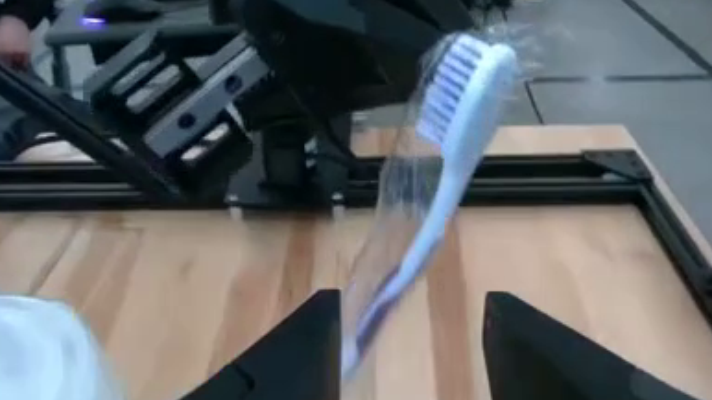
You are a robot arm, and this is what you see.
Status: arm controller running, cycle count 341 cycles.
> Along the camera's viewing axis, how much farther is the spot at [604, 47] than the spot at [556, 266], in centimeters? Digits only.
266.7
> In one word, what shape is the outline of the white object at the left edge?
Round
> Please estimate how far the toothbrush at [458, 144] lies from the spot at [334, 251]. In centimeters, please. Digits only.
43.9
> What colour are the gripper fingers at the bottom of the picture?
Black
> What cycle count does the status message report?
The status message reports a cycle count of 341 cycles.
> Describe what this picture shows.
A toothbrush in clear plastic wrapping is seen between two black gripper fingers above a wooden table, with black robot hardware and a metal frame behind it.
